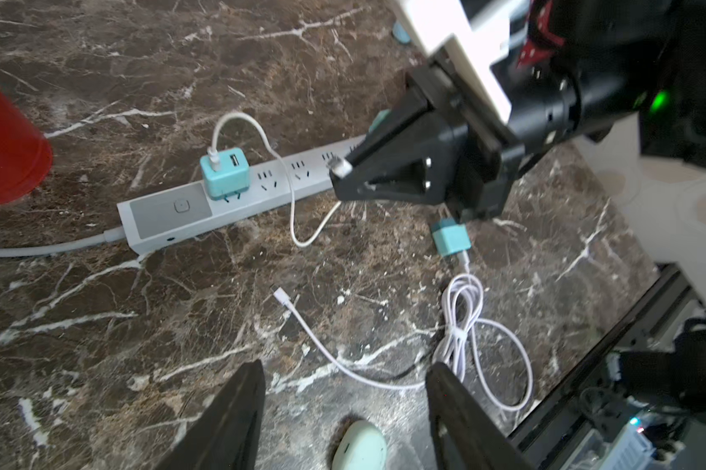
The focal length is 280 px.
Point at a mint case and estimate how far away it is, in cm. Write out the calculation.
Pixel: (360, 446)
Edges: (339, 444), (386, 444)
Span in the image = 386 - 339 = 47 px
Physical span ≈ 4.6 cm
Depth = focal length × physical span / span in the image = 280 × 4.6 / 47 = 27.4 cm
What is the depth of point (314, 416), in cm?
28.5
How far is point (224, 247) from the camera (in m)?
0.31
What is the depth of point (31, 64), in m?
0.32
